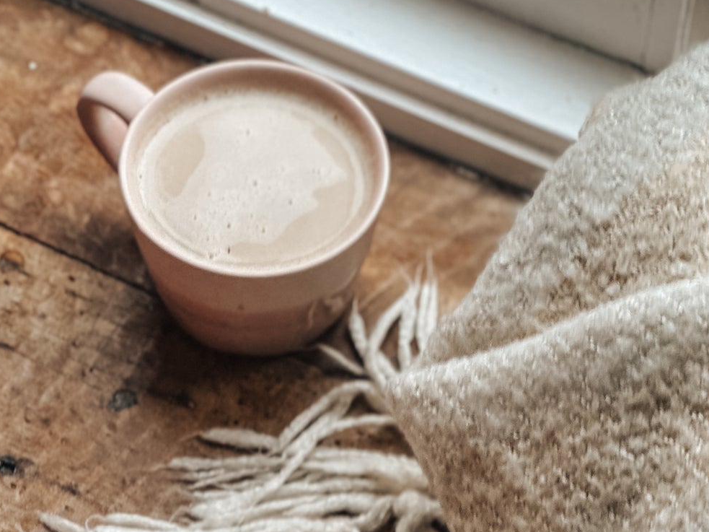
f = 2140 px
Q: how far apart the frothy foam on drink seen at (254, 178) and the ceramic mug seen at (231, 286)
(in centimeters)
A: 4.6
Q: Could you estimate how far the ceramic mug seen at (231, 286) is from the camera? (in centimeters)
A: 73.6
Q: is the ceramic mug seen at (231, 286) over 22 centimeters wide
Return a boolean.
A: false
